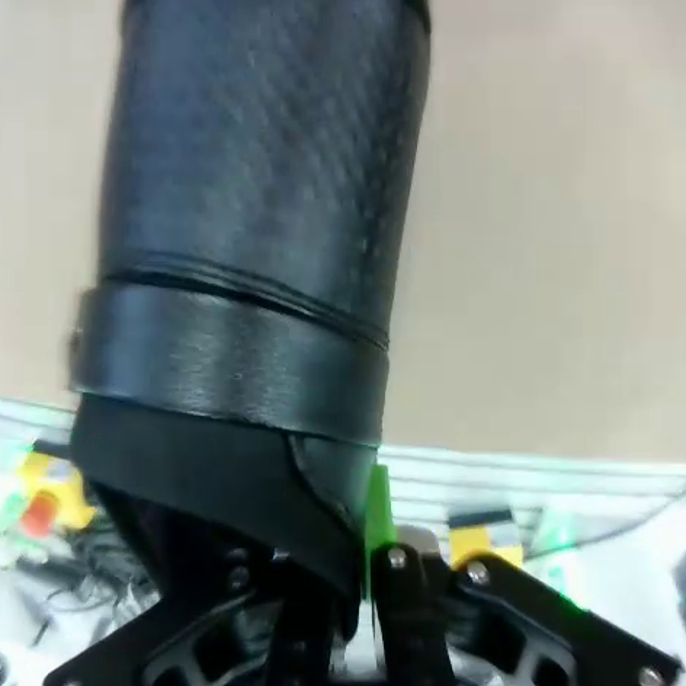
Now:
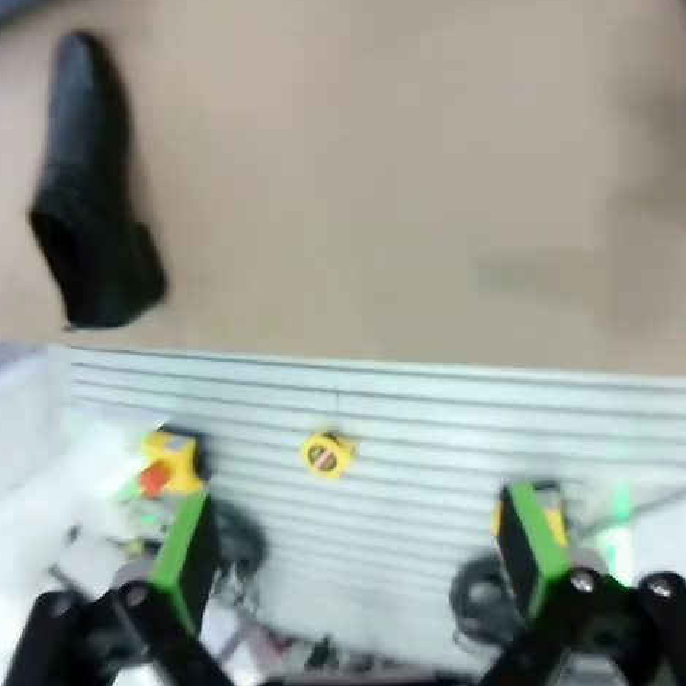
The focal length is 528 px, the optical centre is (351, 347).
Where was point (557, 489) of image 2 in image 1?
[509, 518]
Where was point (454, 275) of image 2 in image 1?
[521, 365]
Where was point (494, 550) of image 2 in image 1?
hidden
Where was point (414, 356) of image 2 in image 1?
[443, 446]
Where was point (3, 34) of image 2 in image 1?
out of view
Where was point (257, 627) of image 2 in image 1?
hidden
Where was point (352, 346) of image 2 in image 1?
hidden
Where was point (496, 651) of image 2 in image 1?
hidden
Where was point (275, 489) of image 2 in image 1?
hidden
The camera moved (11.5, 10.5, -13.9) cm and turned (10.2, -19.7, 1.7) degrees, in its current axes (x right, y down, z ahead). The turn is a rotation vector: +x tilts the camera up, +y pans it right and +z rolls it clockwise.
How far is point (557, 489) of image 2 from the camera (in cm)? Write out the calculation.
Same point in image 1: (509, 518)
Lens distortion: too large to triangulate
Depth by eye ≈ 54.4 cm
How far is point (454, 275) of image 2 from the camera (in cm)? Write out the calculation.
Same point in image 1: (521, 365)
Lens distortion: small
Corrected for the turn = (521, 365) rotated by (-10.2, 19.7, -1.7) degrees = (767, 466)
Shift in x = 767 − 454 = 313 px
Pixels from centre = 767 − 351 = 416 px
Depth = (focal length × move right − pixels from centre × move ahead) ÷ shift = (528 × 11.5 − 416 × (-13.9)) ÷ 313 = (6072 − (-5782.4)) ÷ 313 = 11854.4 ÷ 313 = 37.9 cm
